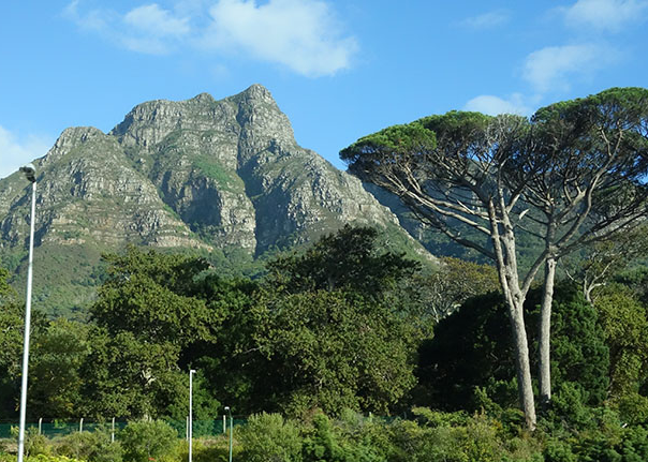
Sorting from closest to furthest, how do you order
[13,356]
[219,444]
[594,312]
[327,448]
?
1. [327,448]
2. [219,444]
3. [594,312]
4. [13,356]

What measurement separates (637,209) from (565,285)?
7784 millimetres

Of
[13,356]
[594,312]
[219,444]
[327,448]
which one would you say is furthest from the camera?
[13,356]

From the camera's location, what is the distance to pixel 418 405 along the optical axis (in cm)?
4570

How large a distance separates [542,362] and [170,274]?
27703 mm

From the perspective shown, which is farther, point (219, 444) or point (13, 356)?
point (13, 356)

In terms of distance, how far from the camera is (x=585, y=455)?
97.1 feet

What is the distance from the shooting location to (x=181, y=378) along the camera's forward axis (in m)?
46.7

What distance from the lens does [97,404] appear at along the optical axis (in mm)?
44881

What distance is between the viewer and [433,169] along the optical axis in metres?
41.1

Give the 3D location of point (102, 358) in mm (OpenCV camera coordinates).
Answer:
(-12298, 7122, 45625)

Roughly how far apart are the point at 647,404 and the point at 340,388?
17.2m

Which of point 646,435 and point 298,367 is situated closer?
point 646,435

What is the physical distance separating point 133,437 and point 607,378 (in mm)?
27125

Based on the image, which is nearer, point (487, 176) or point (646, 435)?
point (646, 435)

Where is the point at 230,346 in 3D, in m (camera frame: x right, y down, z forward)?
(-5.66, 7.02, 49.33)

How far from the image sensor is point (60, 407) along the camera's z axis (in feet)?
179

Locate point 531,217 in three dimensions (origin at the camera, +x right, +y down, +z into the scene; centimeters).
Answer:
(1135, -75, 4436)

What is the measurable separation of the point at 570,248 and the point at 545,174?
4.02 meters

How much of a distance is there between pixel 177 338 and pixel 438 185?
736 inches

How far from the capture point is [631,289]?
65.9 metres

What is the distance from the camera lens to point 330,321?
45.6 m

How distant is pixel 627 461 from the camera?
28.0 metres
